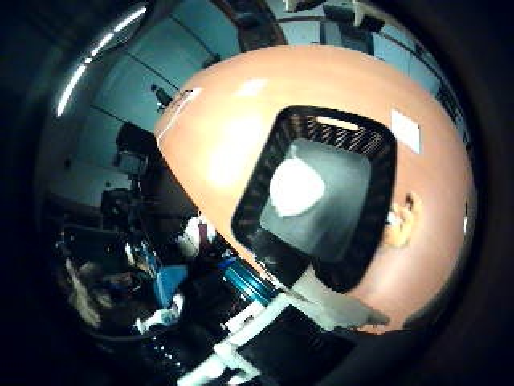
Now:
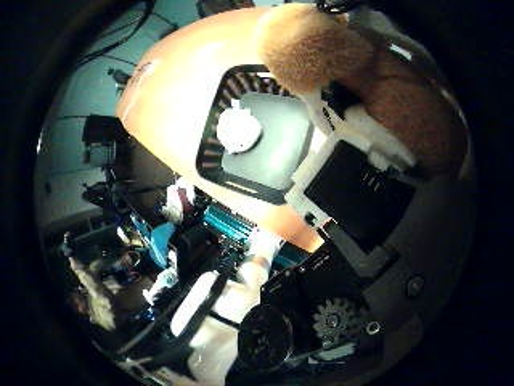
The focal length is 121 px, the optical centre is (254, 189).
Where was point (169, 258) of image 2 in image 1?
[173, 300]
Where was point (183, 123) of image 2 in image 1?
[221, 161]
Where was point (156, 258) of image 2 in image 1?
[159, 294]
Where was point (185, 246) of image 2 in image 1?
[195, 295]
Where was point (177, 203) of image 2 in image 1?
[195, 237]
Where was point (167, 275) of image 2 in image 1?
[166, 315]
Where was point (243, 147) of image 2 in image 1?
[296, 211]
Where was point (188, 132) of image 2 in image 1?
[225, 173]
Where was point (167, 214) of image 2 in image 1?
[182, 245]
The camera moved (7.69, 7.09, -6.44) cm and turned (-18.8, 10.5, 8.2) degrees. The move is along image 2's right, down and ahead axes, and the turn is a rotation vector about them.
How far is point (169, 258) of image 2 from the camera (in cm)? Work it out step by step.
Match in image 1: (173, 300)
Lens distortion: too large to triangulate
Estimated depth ≈ 51.4 cm
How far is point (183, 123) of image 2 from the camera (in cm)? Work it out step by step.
Match in image 1: (221, 161)
Lens distortion: too large to triangulate
Estimated depth ≈ 48.9 cm
